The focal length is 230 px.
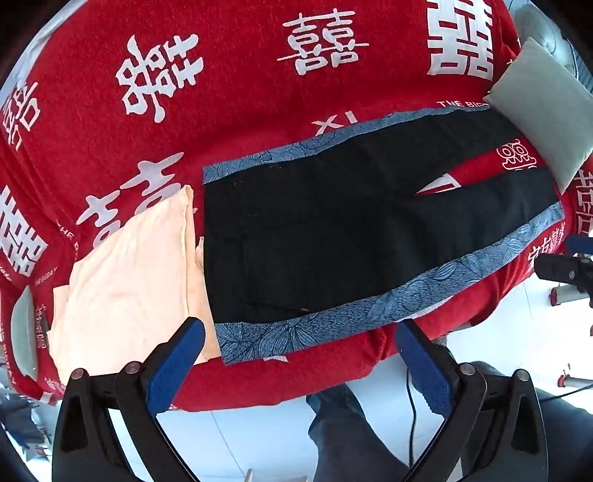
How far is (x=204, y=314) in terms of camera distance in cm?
30.6

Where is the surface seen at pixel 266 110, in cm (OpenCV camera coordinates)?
(-5.6, -25.9, 35.8)

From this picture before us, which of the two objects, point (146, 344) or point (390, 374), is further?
point (390, 374)

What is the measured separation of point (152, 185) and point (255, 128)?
0.792 ft

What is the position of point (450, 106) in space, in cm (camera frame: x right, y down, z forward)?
(33.4, -32.0, 34.3)

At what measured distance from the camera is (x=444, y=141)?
12.62 inches

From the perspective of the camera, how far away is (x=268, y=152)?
0.374 metres

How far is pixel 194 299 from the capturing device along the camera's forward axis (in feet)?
1.037

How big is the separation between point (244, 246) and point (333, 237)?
0.125 m

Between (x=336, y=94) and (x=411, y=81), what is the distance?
17.4 centimetres

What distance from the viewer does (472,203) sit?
226 millimetres

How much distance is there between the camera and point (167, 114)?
297 millimetres

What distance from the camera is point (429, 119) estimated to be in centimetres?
33.9

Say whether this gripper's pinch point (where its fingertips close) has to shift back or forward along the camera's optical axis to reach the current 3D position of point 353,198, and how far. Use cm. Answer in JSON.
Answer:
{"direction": "forward", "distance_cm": 18.2}

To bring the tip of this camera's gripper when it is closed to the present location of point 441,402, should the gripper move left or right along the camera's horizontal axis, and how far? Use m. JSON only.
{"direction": "right", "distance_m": 0.056}

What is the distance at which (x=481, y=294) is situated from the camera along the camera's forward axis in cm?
24.9

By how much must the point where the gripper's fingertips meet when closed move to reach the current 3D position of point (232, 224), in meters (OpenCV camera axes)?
(-0.097, -0.078, 0.205)

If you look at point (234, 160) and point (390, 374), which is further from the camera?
point (390, 374)

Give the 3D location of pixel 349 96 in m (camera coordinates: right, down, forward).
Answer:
(0.100, -0.302, 0.362)

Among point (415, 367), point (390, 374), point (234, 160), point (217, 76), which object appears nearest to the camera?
point (415, 367)

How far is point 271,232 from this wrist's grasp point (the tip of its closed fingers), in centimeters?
20.5

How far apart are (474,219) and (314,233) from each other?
0.711 feet

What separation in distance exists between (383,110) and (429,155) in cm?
13.4

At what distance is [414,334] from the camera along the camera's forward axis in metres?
0.095

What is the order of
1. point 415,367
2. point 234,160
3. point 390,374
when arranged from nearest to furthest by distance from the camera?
point 415,367 < point 234,160 < point 390,374

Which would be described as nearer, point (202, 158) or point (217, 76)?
point (217, 76)

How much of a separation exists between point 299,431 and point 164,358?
2.768ft
